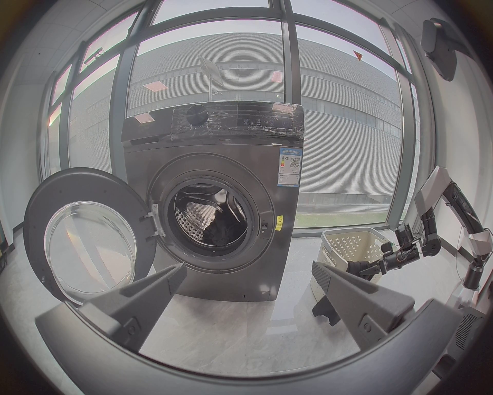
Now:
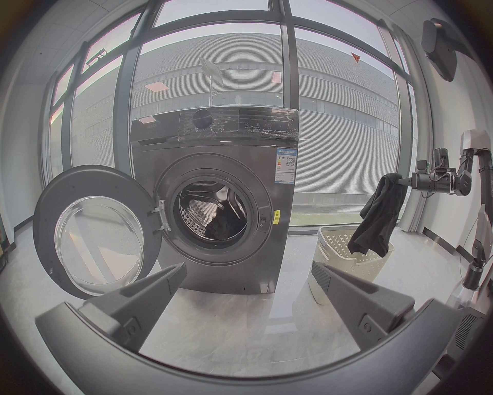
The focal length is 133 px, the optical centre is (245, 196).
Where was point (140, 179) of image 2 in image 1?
[132, 182]
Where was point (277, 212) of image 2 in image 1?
[280, 217]
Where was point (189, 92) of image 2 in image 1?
[187, 90]
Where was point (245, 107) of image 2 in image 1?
[244, 102]
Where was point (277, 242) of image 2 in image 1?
[280, 248]
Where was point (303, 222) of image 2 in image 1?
[303, 222]
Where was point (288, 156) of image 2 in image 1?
[293, 156]
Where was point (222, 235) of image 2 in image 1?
[220, 240]
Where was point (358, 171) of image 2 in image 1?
[359, 171]
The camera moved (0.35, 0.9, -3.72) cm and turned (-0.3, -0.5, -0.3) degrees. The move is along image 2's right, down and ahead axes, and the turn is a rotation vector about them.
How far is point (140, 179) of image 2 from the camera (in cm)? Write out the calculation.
Match in image 1: (132, 182)
Lens distortion: too large to triangulate
Depth: about 42.4 cm
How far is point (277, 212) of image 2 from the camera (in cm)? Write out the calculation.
Match in image 1: (280, 217)
Lens distortion: small
With the camera's turn undone = (280, 217) rotated by (0.3, 0.5, 0.3) degrees = (281, 217)
Disparity in y = 217 - 212 = 5 px, too small to triangulate
Depth: about 45.4 cm
